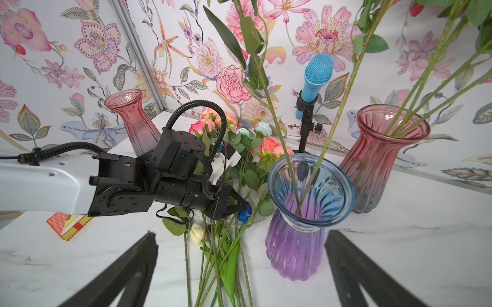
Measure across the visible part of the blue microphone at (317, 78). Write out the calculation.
Real size ~ 4.3 cm
Opposite edges: (305, 70), (325, 83)
Apparent size = sqrt((325 - 305)**2 + (83 - 70)**2) = 24 px
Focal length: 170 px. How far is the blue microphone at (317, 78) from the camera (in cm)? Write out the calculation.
Distance from the camera = focal length * real size / apparent size = 170 * 4.3 / 24 = 30.5 cm
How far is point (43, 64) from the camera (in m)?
0.519
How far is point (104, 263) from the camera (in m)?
0.382
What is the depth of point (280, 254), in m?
0.292
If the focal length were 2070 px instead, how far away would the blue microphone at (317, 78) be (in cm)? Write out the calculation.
Distance from the camera = focal length * real size / apparent size = 2070 * 4.3 / 24 = 370.9 cm
